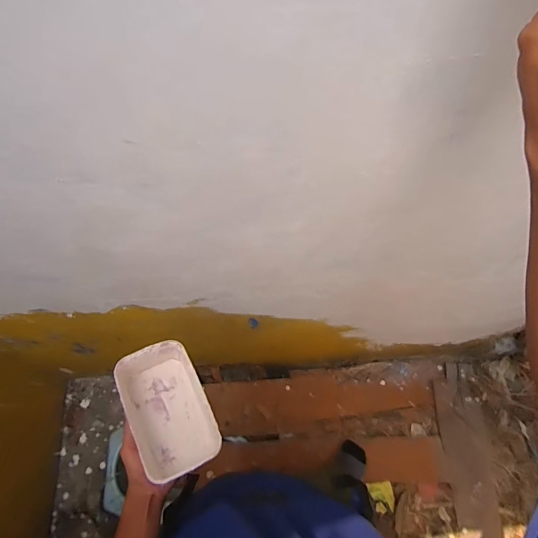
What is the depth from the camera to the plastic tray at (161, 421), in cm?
58.1
